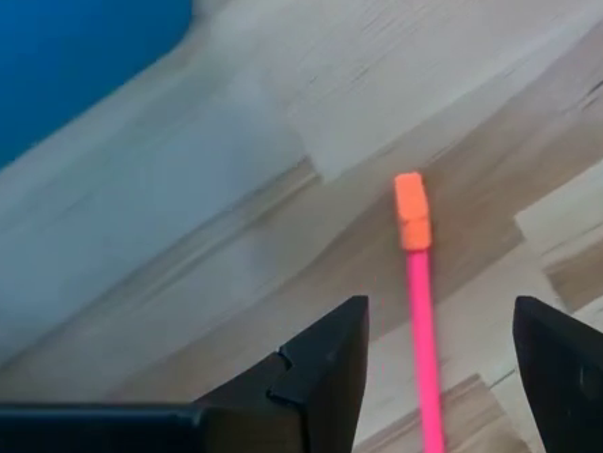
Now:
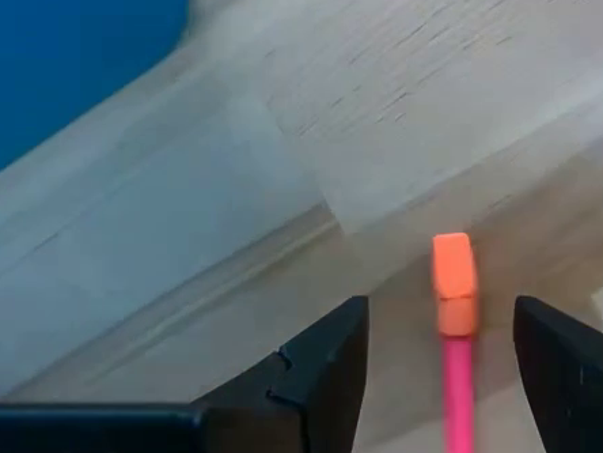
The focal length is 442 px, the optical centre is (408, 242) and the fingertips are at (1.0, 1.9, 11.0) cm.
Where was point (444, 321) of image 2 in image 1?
[405, 240]
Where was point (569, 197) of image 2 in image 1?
[493, 144]
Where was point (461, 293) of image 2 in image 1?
[417, 217]
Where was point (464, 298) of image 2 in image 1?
[420, 221]
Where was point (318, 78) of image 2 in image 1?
[298, 61]
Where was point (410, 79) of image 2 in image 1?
[371, 58]
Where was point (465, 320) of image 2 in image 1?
[421, 238]
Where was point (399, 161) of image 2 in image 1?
[365, 122]
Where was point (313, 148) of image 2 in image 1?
[296, 117]
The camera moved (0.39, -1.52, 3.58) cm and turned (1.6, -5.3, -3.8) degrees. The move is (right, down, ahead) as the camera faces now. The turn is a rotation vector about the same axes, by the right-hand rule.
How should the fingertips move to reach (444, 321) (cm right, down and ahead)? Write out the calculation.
Match in image 1: (405, 240)
Lens distortion: small
Corrected for the turn = (405, 240) rotated by (-1.6, 5.3, 3.8) degrees = (446, 254)
Shift in y = 254 - 321 = -67 px
Pixels from centre = 254 - 242 = 12 px
Depth = (focal length * move down - pixels from centre * move ahead) / shift = (442 * (-1.52) - 12 * 3.58) / (-67) = (-671.84 - 42.96) / (-67) = -714.8 / (-67) = 10.7 cm
Right of the camera = (x - centre x) * depth / focal length = (444 - 408) * 10.7 / 442 = 0.9 cm
Down from the camera = (y - centre y) * depth / focal length = (321 - 242) * 10.7 / 442 = 1.9 cm
From the fingertips = (right, down, depth) - fingertips = (0.9, 1.9, 10.7) - (1.0, 1.9, 11.0) = (-0.1, 0.0, -0.3) cm
Between the fingers? yes
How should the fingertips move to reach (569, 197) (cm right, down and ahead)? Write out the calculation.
Match in image 1: (493, 144)
Lens distortion: small
Corrected for the turn = (493, 144) rotated by (-1.6, 5.3, 3.8) degrees = (542, 162)
Shift in y = 162 - 197 = -35 px
Pixels from centre = 162 - 242 = -80 px
Depth = (focal length * move down - pixels from centre * move ahead) / shift = (442 * (-1.52) - (-80) * 3.58) / (-35) = (-671.84 - (-286.4)) / (-35) = -385.44 / (-35) = 11.0 cm
Right of the camera = (x - centre x) * depth / focal length = (569 - 408) * 11.0 / 442 = 4.0 cm
Down from the camera = (y - centre y) * depth / focal length = (197 - 242) * 11.0 / 442 = -1.1 cm
From the fingertips = (right, down, depth) - fingertips = (4.0, -1.1, 11.0) - (1.0, 1.9, 11.0) = (3.0, -3.0, 0.0) cm
Between the fingers? no
